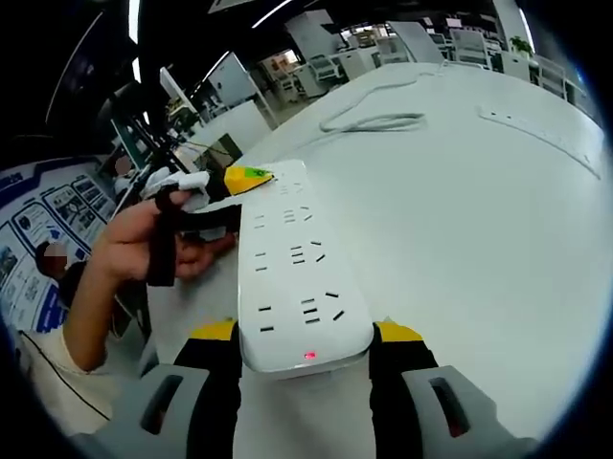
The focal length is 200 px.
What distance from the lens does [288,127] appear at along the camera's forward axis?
17.18 inches

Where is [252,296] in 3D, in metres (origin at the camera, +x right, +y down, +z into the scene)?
(-0.029, 0.035, 0.105)

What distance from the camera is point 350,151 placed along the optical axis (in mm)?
261

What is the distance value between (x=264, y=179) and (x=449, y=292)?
0.193 m

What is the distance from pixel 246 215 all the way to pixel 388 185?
0.143 meters

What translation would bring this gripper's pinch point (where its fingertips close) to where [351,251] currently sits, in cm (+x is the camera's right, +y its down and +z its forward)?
(2.6, -3.9, 3.7)

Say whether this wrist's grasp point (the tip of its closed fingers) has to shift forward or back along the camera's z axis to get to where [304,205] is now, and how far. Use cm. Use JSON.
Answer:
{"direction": "forward", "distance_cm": 3.9}

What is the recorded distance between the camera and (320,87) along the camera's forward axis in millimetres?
3172

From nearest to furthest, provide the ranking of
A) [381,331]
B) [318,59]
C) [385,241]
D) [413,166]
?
[381,331], [385,241], [413,166], [318,59]

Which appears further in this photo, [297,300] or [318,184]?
[318,184]

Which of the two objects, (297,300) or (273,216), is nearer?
(297,300)

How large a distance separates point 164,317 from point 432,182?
36.8 cm

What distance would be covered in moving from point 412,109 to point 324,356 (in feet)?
1.281

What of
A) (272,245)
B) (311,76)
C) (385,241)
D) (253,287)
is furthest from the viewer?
(311,76)

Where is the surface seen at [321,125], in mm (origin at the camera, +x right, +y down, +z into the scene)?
(31, -212, 360)

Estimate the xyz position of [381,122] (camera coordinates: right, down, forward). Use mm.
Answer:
(126, -182, 283)

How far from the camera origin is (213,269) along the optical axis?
227 mm

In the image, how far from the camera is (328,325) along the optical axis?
3.52 inches

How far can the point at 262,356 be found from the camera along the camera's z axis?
0.261ft

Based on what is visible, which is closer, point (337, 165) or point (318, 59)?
point (337, 165)

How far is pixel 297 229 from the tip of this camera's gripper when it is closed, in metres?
0.062

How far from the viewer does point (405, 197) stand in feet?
0.570

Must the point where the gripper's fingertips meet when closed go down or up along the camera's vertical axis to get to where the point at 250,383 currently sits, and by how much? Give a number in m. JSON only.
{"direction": "down", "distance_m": 0.064}

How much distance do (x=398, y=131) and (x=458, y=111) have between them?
14.2 cm

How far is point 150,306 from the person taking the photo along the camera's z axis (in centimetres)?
24.2

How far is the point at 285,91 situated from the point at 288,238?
507.5 centimetres

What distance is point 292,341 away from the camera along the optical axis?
8.4 cm
